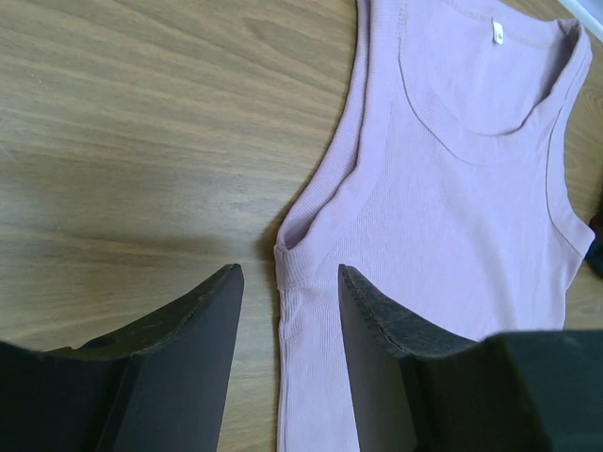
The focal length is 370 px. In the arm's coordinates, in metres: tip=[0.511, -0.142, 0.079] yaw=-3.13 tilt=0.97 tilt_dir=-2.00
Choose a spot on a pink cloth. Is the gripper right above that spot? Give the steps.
Pink cloth: at (436, 193)
Going straight down, the gripper lands at: (236, 257)
Error right in the image ≈ 0.159 m
Error up in the image ≈ 0.037 m
Image right, in the arm's axes = (cos(yaw), sin(yaw)) = (cos(-3.13), sin(-3.13)) = (-1.000, -0.012)
Image up, in the arm's axes = (-sin(yaw), cos(yaw)) = (0.012, -1.000)
Move = error right × image right + error up × image up = 0.159 × (-1.000, -0.012) + 0.037 × (0.012, -1.000) = (-0.159, -0.039) m
Target = tip + move = (0.511, -0.142) + (-0.159, -0.039) = (0.352, -0.181) m
Length of the move = √((-0.159)² + (-0.039)²) = 0.164 m
Lined up (within 0.02 m)? 0.164 ≥ 0.02, so no
